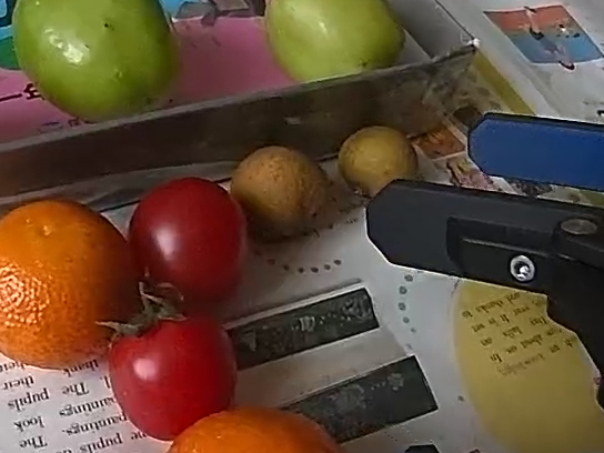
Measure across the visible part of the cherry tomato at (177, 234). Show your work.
Real span ≈ 2.9 cm
Edges: (132, 220), (245, 257)
Apparent span = √((245 − 132)² + (257 − 220)²) = 119 px
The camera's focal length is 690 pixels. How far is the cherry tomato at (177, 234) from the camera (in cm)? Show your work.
Distance = focal length × real span ÷ apparent span = 690 × 2.9 ÷ 119 = 16.8 cm
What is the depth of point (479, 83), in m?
0.261
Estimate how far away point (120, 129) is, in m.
0.160
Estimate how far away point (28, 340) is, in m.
0.144
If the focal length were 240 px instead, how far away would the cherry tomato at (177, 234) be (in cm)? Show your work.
Distance = focal length × real span ÷ apparent span = 240 × 2.9 ÷ 119 = 5.8 cm
